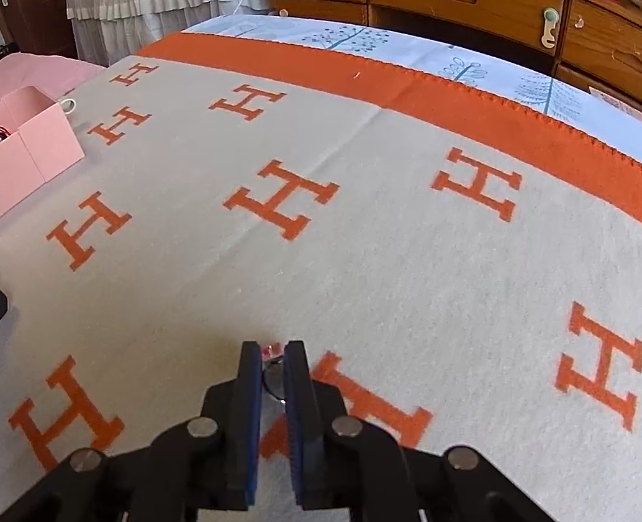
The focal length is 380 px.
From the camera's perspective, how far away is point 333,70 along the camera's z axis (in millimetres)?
285

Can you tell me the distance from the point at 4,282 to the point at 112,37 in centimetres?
177.1

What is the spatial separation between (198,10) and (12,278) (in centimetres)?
123.8

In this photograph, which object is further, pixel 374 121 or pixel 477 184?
pixel 374 121

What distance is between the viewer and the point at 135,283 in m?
0.16

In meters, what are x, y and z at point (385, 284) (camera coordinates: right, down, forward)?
(0.026, 0.010, 0.154)

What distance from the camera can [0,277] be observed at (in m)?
0.16

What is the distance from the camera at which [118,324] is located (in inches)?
5.67

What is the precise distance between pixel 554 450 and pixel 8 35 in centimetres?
341.0

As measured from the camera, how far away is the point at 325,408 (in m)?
0.08

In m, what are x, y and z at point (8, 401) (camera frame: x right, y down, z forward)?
(-0.135, 0.064, 0.117)

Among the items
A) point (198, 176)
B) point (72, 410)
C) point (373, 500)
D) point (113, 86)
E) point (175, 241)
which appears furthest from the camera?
point (113, 86)

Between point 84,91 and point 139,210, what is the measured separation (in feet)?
0.83

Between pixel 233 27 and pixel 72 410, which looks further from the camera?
pixel 233 27

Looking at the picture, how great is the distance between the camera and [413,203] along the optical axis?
183 millimetres

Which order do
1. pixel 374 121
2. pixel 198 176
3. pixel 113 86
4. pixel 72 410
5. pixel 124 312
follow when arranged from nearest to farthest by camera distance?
1. pixel 72 410
2. pixel 124 312
3. pixel 198 176
4. pixel 374 121
5. pixel 113 86

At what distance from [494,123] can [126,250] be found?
0.793 feet

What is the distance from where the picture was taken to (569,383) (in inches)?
4.74

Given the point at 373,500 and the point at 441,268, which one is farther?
the point at 441,268

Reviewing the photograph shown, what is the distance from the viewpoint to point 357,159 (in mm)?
207

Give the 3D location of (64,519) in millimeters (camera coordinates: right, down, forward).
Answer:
(-39, 42, 40)

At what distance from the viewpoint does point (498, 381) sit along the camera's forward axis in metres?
0.12

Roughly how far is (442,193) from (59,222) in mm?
219
